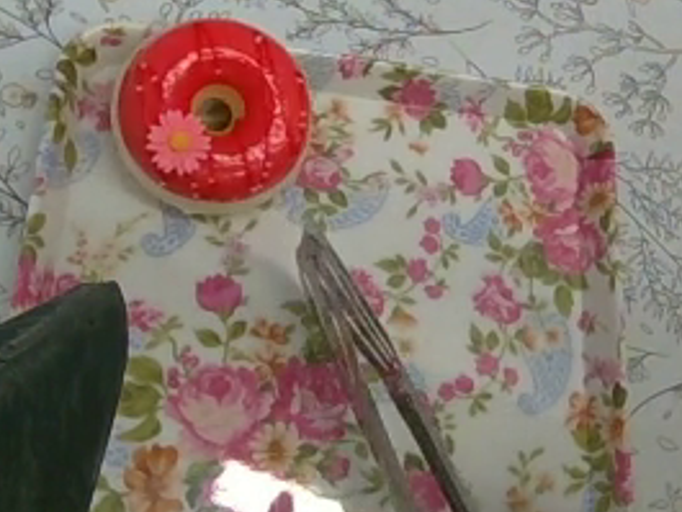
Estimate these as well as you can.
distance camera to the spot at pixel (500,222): 0.39 m
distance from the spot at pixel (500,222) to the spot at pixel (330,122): 0.08 m
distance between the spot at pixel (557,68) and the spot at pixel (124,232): 0.19 m
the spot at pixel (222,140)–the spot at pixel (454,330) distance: 0.11 m
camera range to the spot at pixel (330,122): 0.39 m
